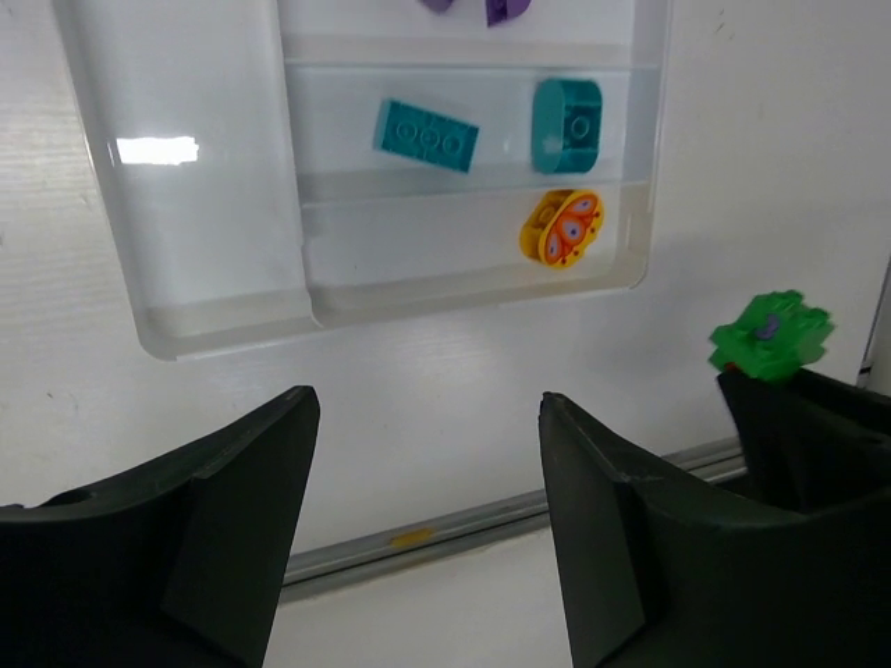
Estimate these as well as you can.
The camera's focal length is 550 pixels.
(1) Please state whether the green lego at (777,337) is down or up from the white tray at (276,228) in the image frame.
Solution: down
(2) Is advancing the gripper 190 millimeters enough to take its fingertips past the green lego at (777,337)?
Solution: yes
(3) The white tray at (276,228) is fixed in place; which horizontal direction should the green lego at (777,337) be shifted to reach it?
Solution: left
